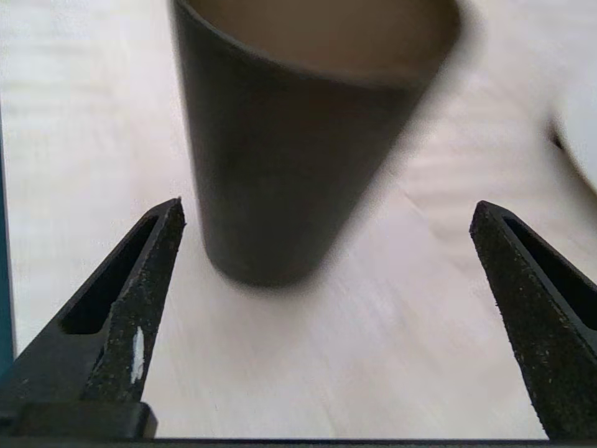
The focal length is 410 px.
[request] which of the cup at (290, 156) and the spot at (167, 429) does the camera see from farther away
[reply] The spot at (167, 429)
[request] which of the spot at (201, 287) and the spot at (210, 420) does the camera see from farther away
[reply] The spot at (201, 287)
[request] Can you tell how far the spot at (81, 231) is from the camera? In cm, please.
[reply] 17.3 centimetres
[request] How much distance separates the camera from the spot at (388, 361)? In cm, please.
[reply] 16.4 centimetres
[request] Calculate the distance from the spot at (388, 361) to the cup at (290, 156). In cm, please.
[reply] 10.3 centimetres
[request] Checking: how far is the spot at (462, 355) from my camera right now? In cm, please.
[reply] 17.2 centimetres
[request] Depth reading at the spot at (282, 371)? In cm, please.
[reply] 15.4 centimetres
